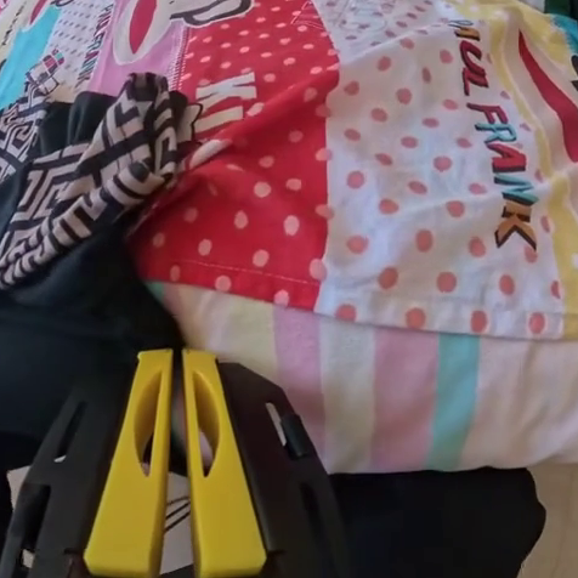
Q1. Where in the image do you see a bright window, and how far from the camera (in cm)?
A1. I don't see a bright window.

Q2. Using depth, how far is the bedspread near column 438, row 173 from the point at column 430, row 198?
A2. About 2.0 centimetres

